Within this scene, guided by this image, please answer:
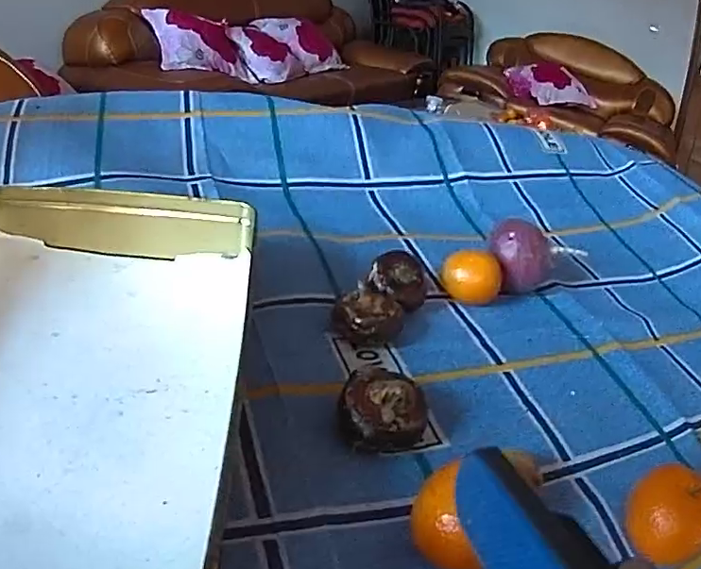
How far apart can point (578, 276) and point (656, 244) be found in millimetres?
138

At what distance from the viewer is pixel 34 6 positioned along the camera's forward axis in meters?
2.16

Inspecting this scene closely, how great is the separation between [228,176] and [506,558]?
0.42 metres

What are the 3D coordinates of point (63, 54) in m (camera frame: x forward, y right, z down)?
(2.384, -1.333, -1.140)

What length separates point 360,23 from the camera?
13.673 feet

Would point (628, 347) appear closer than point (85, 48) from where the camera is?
Yes

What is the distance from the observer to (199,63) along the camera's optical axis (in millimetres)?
2314

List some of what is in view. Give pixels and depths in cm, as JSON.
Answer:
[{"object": "orange", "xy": [436, 531], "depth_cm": 19.7}, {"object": "gold tin tray", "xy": [78, 209], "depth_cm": 33.4}]

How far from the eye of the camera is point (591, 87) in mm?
3371

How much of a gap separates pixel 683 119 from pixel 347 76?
2581mm

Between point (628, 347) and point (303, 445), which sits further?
point (628, 347)

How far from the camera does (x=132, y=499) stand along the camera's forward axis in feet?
0.66

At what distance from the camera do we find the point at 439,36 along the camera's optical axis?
375.2cm

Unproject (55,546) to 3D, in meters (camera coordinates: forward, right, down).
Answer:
(0.174, -0.102, 0.097)

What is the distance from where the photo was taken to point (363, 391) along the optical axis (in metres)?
0.26

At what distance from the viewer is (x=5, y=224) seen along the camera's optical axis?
33.4cm

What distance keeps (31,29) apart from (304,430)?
2719 mm

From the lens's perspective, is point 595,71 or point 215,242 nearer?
point 215,242
